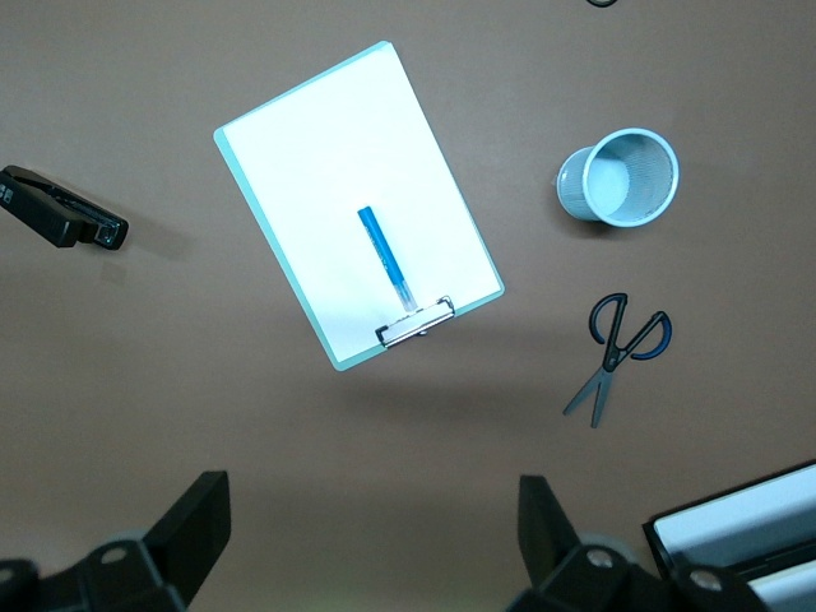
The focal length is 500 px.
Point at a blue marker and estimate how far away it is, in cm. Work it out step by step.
Location: (366, 216)
Edge pixels: (363, 208), (412, 310)
Span in pixels = √((412 - 363)² + (310 - 208)²) = 113 px
Physical span ≈ 12.9 cm
Depth = focal length · physical span / span in pixels = 500 · 12.9 / 113 = 57.1 cm
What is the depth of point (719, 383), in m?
0.582
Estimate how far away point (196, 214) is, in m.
0.567
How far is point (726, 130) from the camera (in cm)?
53.8
